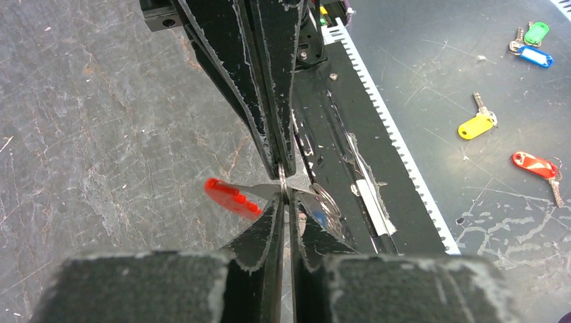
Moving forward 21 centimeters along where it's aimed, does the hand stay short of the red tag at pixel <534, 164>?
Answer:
no
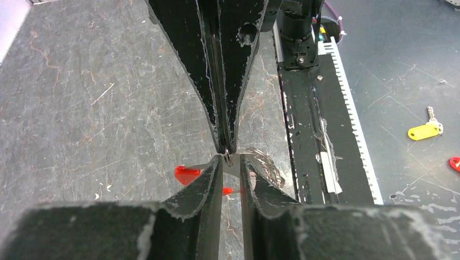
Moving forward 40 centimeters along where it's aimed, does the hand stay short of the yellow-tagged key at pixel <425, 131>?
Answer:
no
